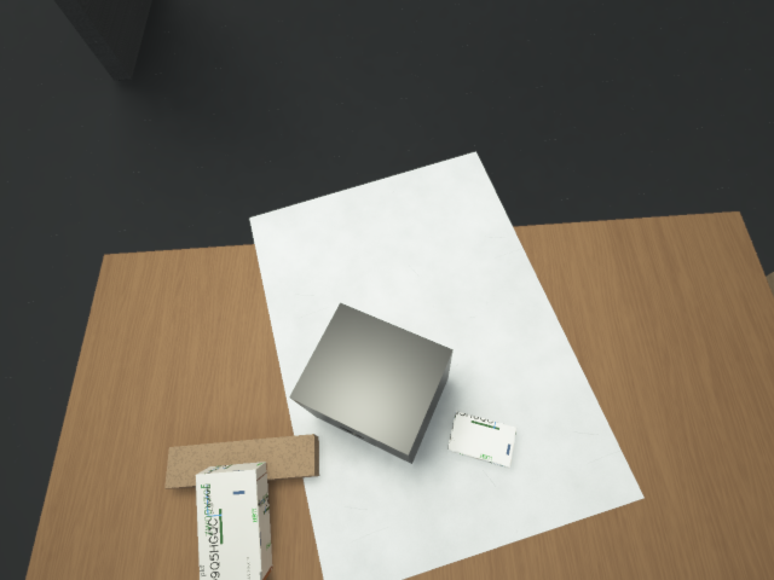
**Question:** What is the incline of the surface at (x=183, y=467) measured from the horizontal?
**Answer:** roughly 0 deg

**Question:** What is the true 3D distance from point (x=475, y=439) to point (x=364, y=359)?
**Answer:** roughly 12 cm

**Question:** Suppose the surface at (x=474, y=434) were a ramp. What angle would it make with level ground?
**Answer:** roughly 0 deg

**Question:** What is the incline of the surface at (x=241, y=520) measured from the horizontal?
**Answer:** roughly 16 deg

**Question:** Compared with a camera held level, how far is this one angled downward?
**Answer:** roughly 66 deg

